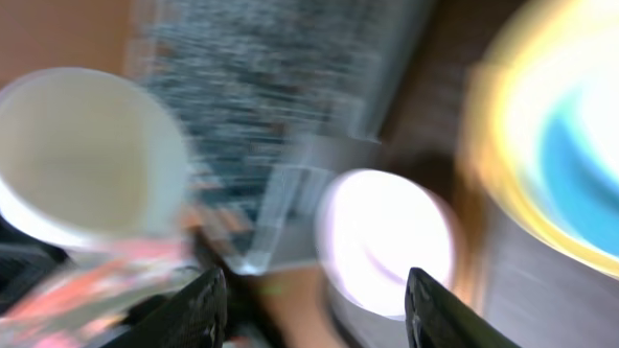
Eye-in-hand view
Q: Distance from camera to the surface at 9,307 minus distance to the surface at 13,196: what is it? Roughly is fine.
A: Something like 0.04m.
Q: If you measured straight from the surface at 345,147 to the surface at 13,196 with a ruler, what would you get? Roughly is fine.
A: Estimated: 0.24m.
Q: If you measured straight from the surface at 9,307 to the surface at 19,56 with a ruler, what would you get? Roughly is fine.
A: Somewhere around 0.67m.
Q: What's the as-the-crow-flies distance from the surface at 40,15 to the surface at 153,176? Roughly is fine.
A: Approximately 0.68m.
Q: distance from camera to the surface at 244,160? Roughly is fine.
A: Depth: 0.49m.
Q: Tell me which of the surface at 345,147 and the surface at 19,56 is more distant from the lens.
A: The surface at 19,56 is more distant.
